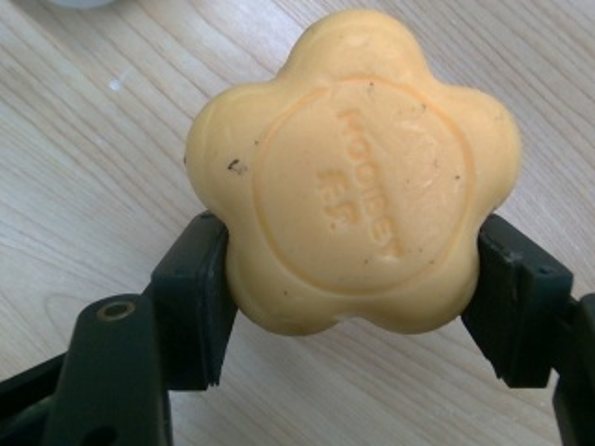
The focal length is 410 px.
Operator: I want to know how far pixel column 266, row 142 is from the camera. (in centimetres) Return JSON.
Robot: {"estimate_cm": 6.5}
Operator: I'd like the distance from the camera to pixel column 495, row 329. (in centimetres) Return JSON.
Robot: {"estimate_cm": 7.6}
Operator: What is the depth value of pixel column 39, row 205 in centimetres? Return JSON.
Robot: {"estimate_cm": 14.6}
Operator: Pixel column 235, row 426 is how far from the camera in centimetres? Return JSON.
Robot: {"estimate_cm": 15.4}
